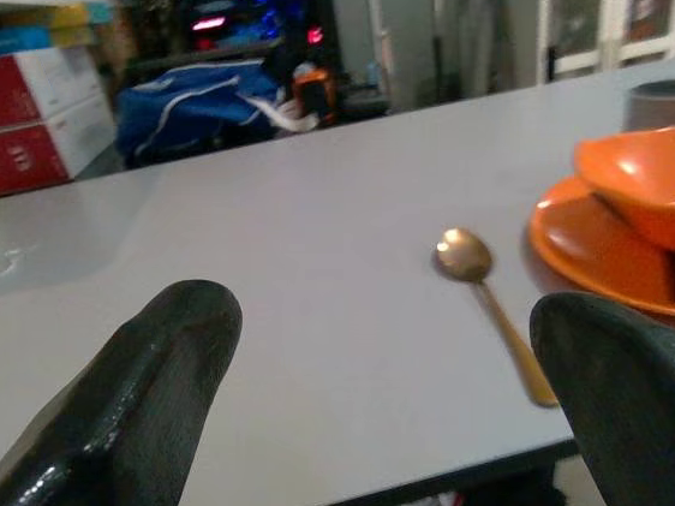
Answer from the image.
**Question:** Okay, the point at <165, 298> versus the red-and-white cartons at <25, 129>: which one's closer to the camera?
**Answer:** the point at <165, 298>

**Question:** From where this photo was taken, how far away is the point at <665, 96>? Roughly is fine.
**Answer:** around 17 in

